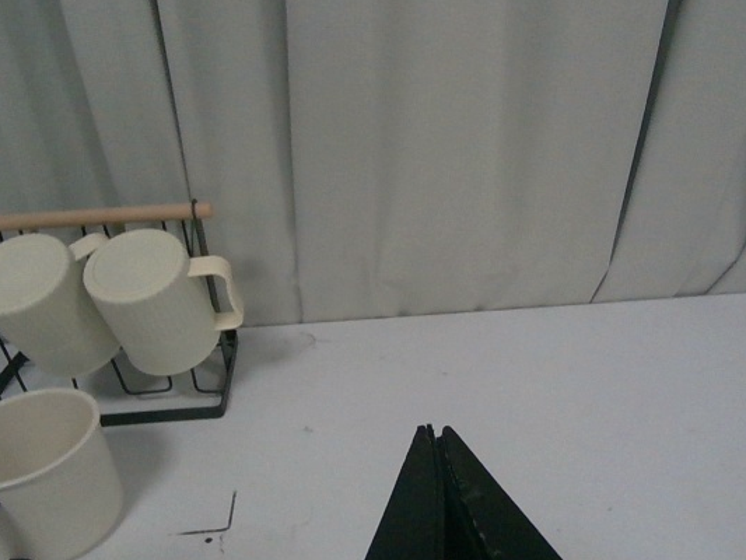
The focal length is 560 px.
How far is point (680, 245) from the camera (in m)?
0.601
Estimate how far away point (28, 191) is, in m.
0.490
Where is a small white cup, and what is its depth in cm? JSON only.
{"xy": [25, 284], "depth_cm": 40.0}
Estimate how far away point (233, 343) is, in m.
0.602
